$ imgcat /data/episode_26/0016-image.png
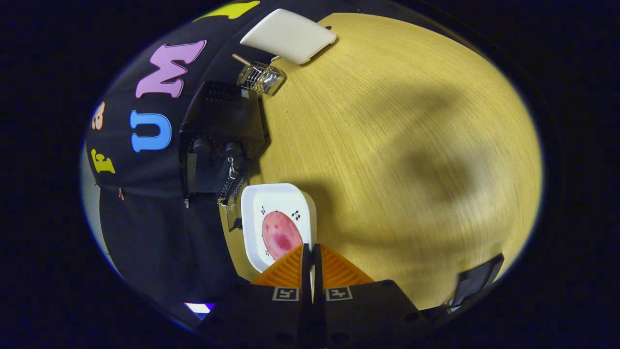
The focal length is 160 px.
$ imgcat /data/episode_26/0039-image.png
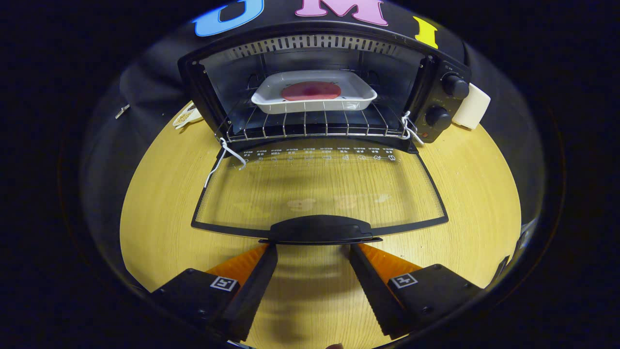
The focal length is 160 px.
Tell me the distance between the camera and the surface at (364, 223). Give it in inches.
6.0 in.
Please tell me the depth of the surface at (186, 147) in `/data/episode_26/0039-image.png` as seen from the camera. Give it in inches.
9.8 in.
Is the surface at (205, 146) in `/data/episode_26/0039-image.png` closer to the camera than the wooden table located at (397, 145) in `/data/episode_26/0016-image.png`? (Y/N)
N.
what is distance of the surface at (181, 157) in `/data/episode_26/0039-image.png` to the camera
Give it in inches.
9.2 in.
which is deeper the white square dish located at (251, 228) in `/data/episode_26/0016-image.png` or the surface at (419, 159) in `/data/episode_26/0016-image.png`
The white square dish located at (251, 228) in `/data/episode_26/0016-image.png`.
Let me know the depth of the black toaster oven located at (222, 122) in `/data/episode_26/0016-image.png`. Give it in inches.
10.0 in.
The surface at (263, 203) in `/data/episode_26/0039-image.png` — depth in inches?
6.9 in.
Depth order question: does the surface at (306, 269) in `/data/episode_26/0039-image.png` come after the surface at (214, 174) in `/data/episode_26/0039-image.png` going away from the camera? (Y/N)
N.
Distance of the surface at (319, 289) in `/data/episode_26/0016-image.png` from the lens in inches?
2.8 in.
